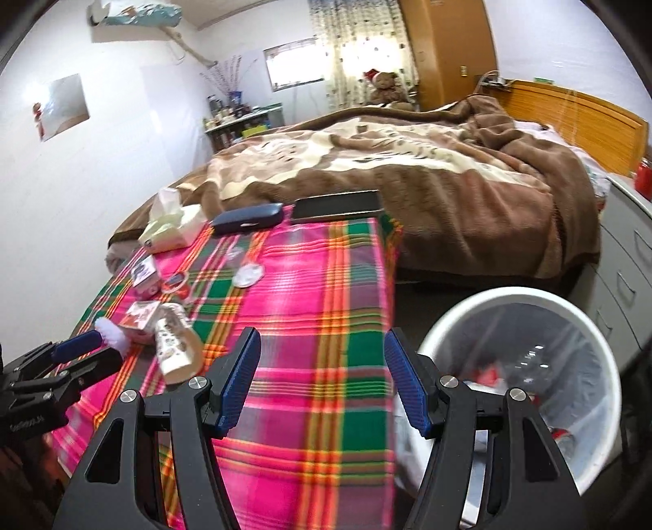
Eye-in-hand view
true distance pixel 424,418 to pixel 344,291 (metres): 0.215
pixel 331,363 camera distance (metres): 0.212
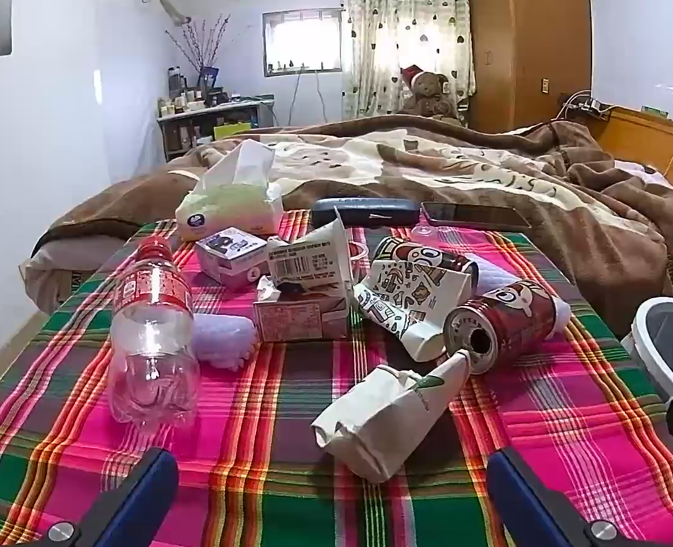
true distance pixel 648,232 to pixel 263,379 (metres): 0.980
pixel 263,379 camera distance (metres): 0.254
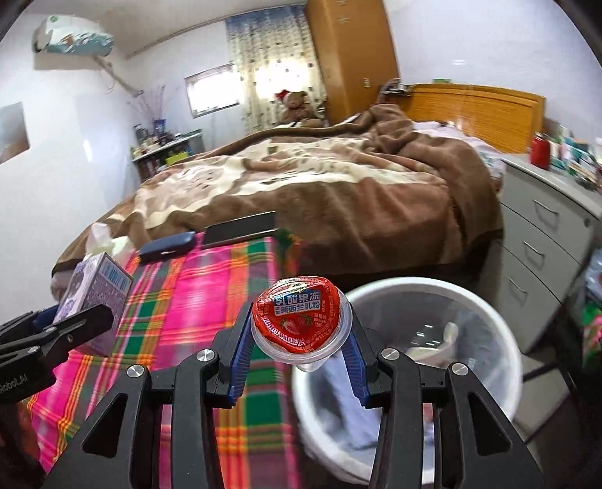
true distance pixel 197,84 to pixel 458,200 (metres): 2.769
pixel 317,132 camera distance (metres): 1.445
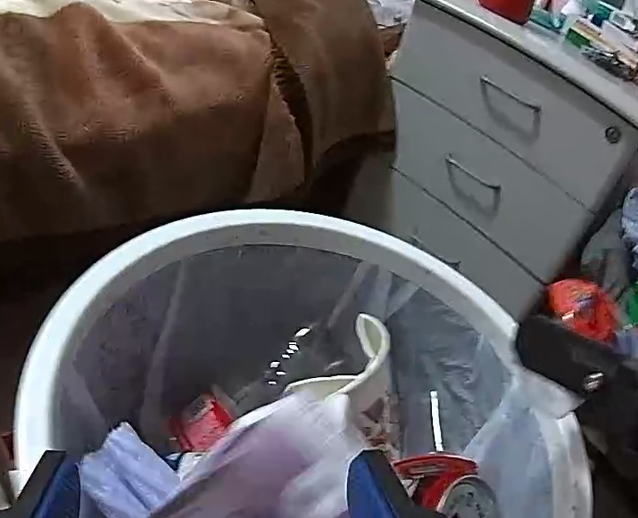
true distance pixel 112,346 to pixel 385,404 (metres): 0.132
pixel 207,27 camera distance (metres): 0.673
